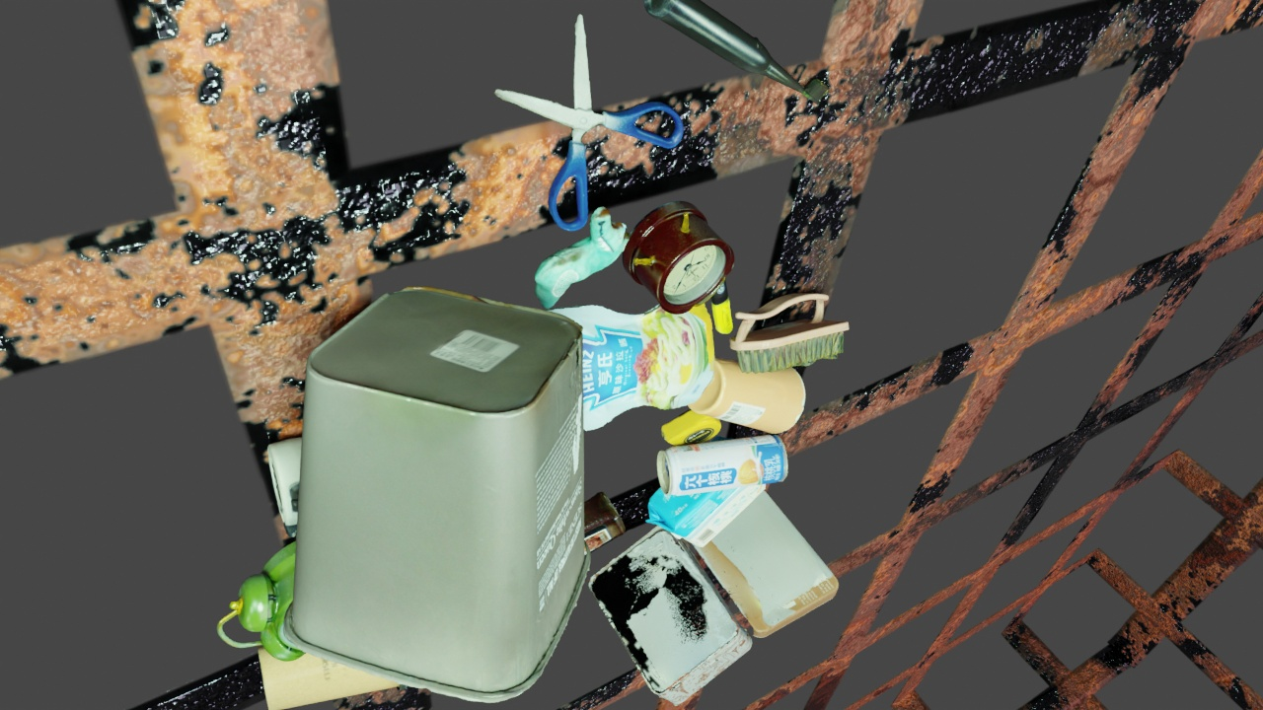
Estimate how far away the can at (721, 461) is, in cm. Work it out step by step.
Edge pixels: (657, 474), (787, 456)
Real span ≈ 14.3 cm
Span in the image = √((787 − 657)² + (474 − 456)²) = 131 px
Focal length ≈ 910 px
Distance from the camera = focal length × real span / span in the image = 910 × 14.3 / 131 = 99.3 cm
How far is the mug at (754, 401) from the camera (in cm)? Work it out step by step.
Edge pixels: (708, 384), (803, 410)
Real span ≈ 10.5 cm
Span in the image = √((803 − 708)² + (410 − 384)²) = 98 px
Distance from the camera = focal length × real span / span in the image = 910 × 10.5 / 98 = 97.5 cm
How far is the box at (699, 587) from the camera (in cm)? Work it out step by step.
Edge pixels: (625, 647), (796, 528)
Real span ≈ 26.0 cm
Span in the image = √((796 − 625)² + (647 − 528)²) = 208 px
Distance from the camera = focal length × real span / span in the image = 910 × 26.0 / 208 = 113.8 cm
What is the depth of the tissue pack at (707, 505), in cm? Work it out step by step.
Edge pixels: (653, 493), (762, 493)
Real span ≈ 12.9 cm
Span in the image = 762 − 653 = 109 px
Distance from the camera = focal length × real span / span in the image = 910 × 12.9 / 109 = 107.7 cm
